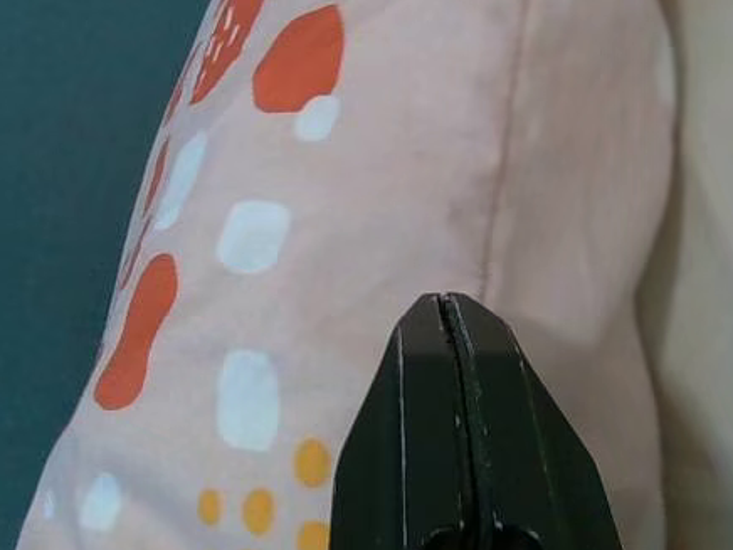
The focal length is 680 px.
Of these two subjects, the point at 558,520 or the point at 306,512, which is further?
the point at 306,512

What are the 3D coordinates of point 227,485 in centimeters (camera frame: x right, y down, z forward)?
(-2.6, 4.0, 13.4)

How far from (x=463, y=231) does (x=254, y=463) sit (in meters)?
0.06

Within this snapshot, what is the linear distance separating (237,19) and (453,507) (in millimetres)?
184

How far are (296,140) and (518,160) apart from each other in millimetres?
50

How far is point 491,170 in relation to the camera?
0.14 metres

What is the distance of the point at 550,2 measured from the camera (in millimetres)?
158

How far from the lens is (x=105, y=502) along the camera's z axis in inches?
6.10

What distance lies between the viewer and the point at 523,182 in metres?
0.14

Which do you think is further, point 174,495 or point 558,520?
point 174,495

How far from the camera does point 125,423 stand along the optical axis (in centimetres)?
15.7

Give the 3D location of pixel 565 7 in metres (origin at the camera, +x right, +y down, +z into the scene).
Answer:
(0.048, -0.065, 0.160)

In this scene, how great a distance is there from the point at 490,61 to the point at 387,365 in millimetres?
88

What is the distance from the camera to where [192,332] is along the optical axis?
0.494ft

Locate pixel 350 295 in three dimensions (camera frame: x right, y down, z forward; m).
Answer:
(-0.003, 0.004, 0.134)

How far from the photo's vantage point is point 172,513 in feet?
0.47

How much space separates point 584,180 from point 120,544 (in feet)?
0.41

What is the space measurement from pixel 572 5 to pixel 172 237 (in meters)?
0.11

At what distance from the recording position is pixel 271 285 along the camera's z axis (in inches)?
5.51

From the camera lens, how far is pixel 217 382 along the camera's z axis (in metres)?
0.14
